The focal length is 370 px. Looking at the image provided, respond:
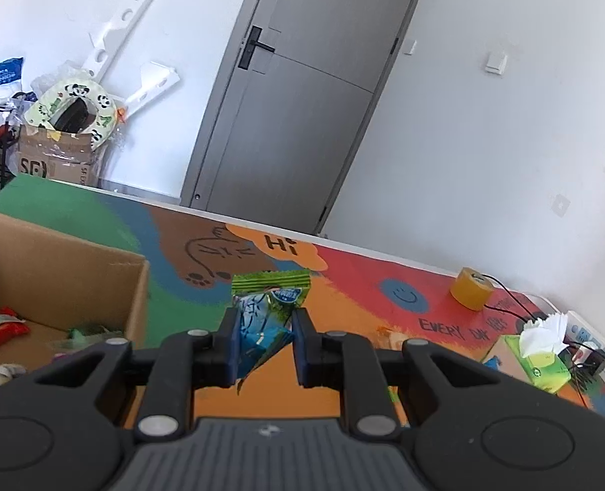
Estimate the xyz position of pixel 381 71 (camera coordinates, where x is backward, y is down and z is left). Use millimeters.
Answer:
(-1870, -951, -453)

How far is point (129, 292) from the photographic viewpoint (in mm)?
254

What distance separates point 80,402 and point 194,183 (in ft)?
6.561

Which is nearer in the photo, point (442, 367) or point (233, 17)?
point (442, 367)

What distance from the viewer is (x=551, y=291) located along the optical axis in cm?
84.8

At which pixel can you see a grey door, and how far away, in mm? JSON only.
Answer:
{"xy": [302, 94], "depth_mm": 1843}

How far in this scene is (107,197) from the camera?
1.612ft

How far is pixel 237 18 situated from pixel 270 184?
92.9 centimetres

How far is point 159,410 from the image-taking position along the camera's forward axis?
2.50 inches

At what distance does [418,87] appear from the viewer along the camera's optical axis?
1.606m

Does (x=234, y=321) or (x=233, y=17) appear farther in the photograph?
(x=233, y=17)

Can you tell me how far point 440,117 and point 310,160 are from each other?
0.823 meters

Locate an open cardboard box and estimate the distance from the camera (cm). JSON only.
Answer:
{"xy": [22, 254], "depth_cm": 22.2}

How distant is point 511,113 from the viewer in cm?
106.5

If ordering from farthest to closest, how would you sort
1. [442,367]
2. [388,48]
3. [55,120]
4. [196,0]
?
[388,48]
[196,0]
[55,120]
[442,367]

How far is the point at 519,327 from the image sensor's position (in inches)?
26.17

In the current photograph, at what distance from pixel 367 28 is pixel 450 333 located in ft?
5.745

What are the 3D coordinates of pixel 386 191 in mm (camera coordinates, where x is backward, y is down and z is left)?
(-1719, -252, -398)

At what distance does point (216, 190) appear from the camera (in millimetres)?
2001
